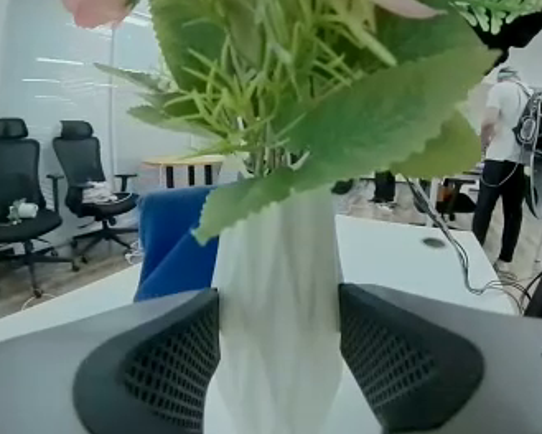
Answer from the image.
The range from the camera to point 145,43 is 2.07 m.
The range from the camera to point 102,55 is 1.76 m.
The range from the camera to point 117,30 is 1.77 m.
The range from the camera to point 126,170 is 2.34 m.
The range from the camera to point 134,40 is 1.95 m.
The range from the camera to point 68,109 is 1.68 m.
